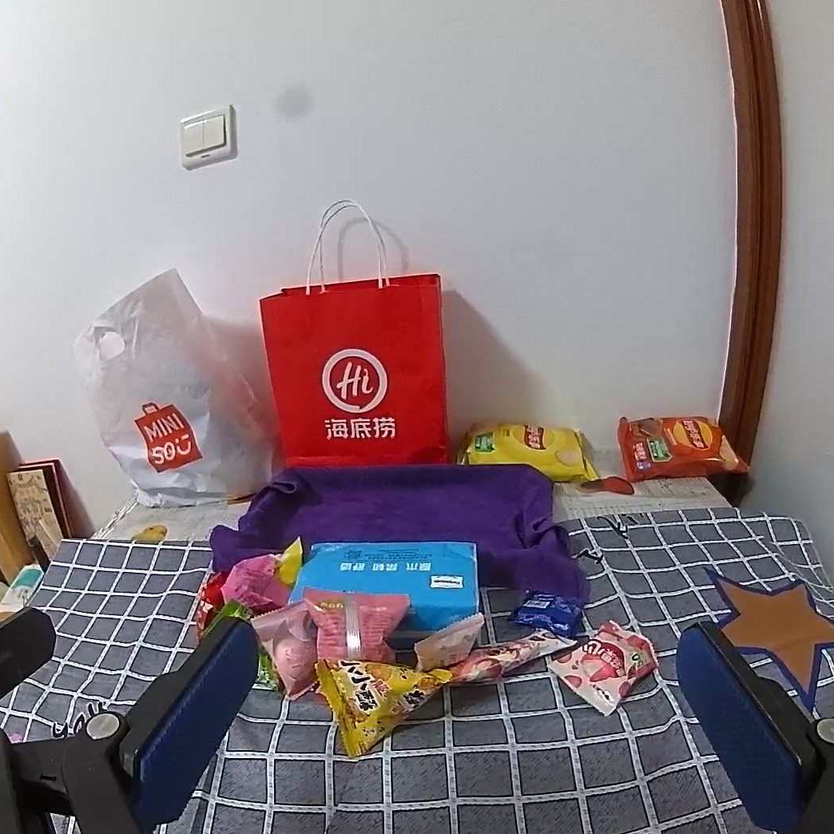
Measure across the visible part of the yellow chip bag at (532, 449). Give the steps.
True size ≈ 18.3 cm
Endpoints: (465, 436), (592, 461)
Size in pixels = sqrt((592 - 465)^2 + (461 - 436)^2) = 129 px
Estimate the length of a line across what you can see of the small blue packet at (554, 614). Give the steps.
True size ≈ 5.9 cm
Endpoints: (519, 605), (582, 622)
Size in pixels = sqrt((582 - 519)^2 + (622 - 605)^2) = 65 px
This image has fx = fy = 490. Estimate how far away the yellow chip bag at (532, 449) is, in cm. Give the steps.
Depth = focal length * true size / size in pixels = 490 * 18.3 / 129 = 69.5 cm
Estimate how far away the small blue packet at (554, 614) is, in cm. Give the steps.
Depth = focal length * true size / size in pixels = 490 * 5.9 / 65 = 44.5 cm
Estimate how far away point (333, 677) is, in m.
0.31
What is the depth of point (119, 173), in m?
0.51
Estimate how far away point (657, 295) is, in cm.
67.5
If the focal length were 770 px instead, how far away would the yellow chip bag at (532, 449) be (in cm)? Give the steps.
Depth = focal length * true size / size in pixels = 770 * 18.3 / 129 = 109.2 cm
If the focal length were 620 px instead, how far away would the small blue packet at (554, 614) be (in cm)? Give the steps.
Depth = focal length * true size / size in pixels = 620 * 5.9 / 65 = 56.3 cm
